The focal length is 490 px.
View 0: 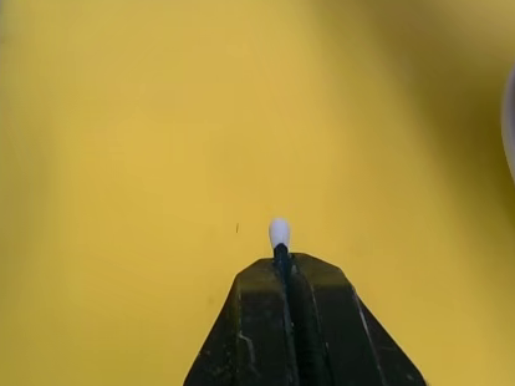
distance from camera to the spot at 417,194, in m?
Approx. 0.146 m

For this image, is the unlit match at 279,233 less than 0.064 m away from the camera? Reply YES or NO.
NO

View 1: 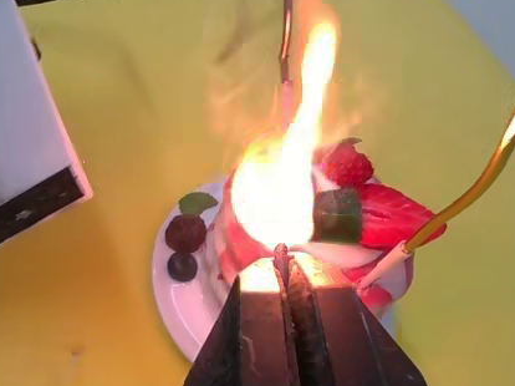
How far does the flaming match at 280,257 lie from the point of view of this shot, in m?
Approx. 0.094 m

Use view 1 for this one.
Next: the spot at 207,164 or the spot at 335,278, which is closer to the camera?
The spot at 335,278

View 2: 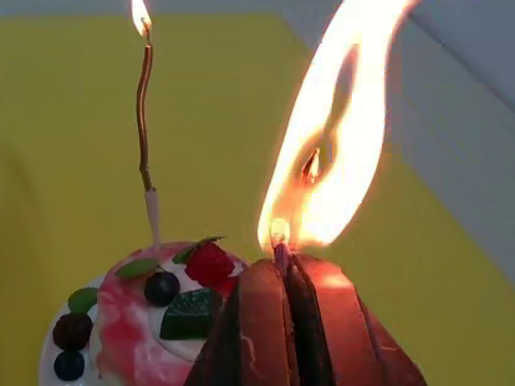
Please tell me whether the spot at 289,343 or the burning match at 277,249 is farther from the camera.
The burning match at 277,249

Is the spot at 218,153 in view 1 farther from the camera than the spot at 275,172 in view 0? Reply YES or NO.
YES

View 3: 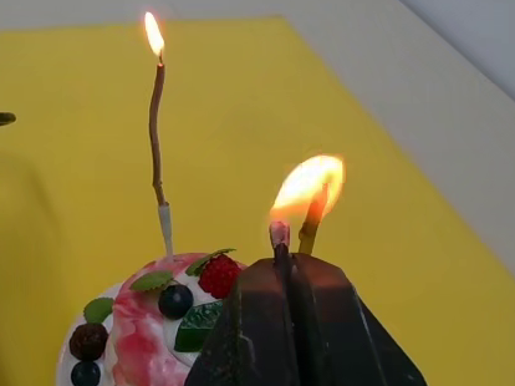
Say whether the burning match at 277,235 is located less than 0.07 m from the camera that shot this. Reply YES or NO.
NO

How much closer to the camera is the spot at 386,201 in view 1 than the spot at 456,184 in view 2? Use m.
0.279 m

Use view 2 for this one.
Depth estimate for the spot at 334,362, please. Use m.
Approx. 0.064 m

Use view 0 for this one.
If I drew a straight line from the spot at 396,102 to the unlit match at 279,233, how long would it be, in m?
Approx. 0.073 m

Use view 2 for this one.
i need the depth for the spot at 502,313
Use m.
Approx. 0.357 m

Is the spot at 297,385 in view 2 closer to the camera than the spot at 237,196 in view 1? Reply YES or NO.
YES

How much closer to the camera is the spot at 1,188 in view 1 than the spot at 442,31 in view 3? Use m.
0.571 m

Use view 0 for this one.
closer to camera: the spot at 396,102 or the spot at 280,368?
The spot at 280,368

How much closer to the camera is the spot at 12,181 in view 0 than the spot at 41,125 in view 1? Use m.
0.022 m

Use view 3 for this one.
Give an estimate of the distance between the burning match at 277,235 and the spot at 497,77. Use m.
Approx. 0.658 m

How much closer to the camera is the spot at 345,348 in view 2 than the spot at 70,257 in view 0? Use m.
0.057 m

